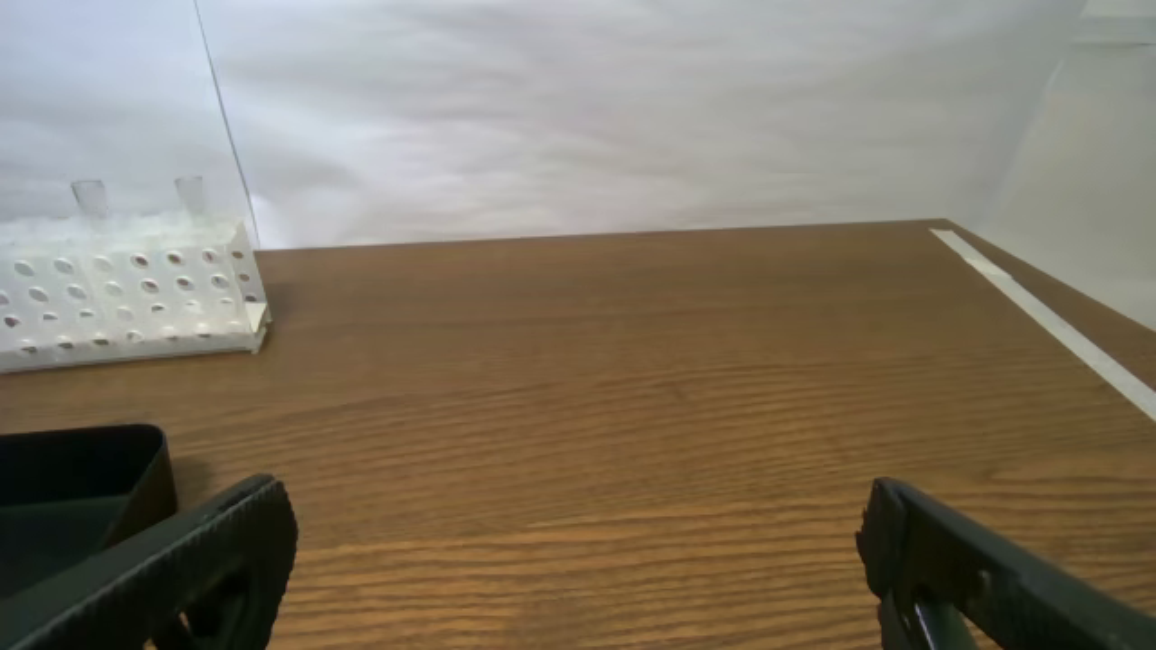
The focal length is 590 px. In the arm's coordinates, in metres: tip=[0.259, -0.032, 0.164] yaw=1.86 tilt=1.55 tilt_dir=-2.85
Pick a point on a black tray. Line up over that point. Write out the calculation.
Black tray: at (85, 477)
Going straight down, the gripper lands: below the image
Error right in the image ≈ -0.265 m
Error up in the image ≈ 0.160 m
Image right, in the arm's axes = (cos(yaw), sin(yaw)) = (cos(1.86), sin(1.86)) = (-0.285, 0.958)
Image up, in the arm's axes = (-sin(yaw), cos(yaw)) = (-0.958, -0.285)
Move = error right × image right + error up × image up = -0.265 × (-0.285, 0.958) + 0.160 × (-0.958, -0.285) = (-0.078, -0.299) m
Goal = tip + move = (0.259, -0.032) + (-0.078, -0.299) = (0.181, -0.331) m
Distance to move = √((-0.078)² + (-0.299)²) = 0.309 m
Lined up already (within 0.02 m)? 0.309 ≥ 0.02, so no
